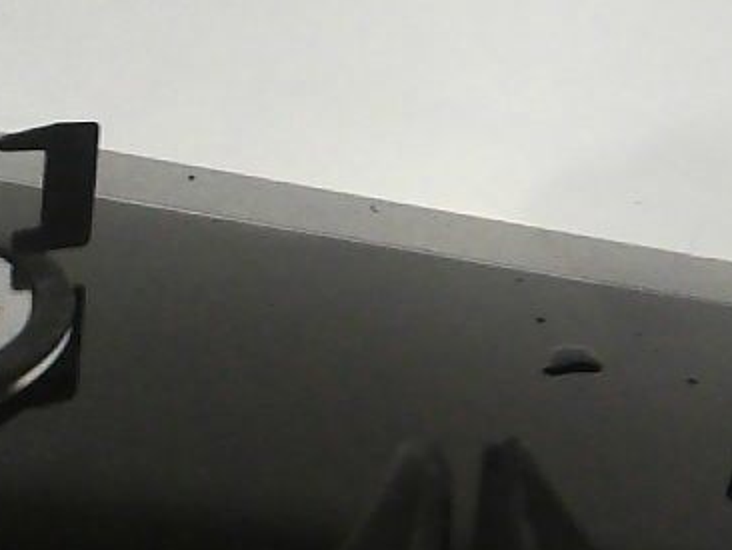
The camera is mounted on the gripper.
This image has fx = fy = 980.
Please identify which of the spot at pixel 721,233 and the spot at pixel 369,465 is nearest the camera. Format: JSON
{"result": "spot at pixel 369,465"}
The spot at pixel 181,121 — depth in inches? Format: JSON
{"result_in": 22.2}
Report the depth value at the spot at pixel 543,259. [inches] Format: JSON
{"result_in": 20.6}
At what distance from the camera does the spot at pixel 7,47 appear in inches? Format: JSON
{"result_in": 21.8}
Need depth of the spot at pixel 397,239 from the camera. [inches] Format: JSON
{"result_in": 20.4}
Need depth of the spot at pixel 653,133 from the camera. [inches] Format: JSON
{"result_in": 21.7}
Say how far the spot at pixel 653,133 is from the spot at pixel 7,47. [inches] Format: JSON
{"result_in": 14.2}
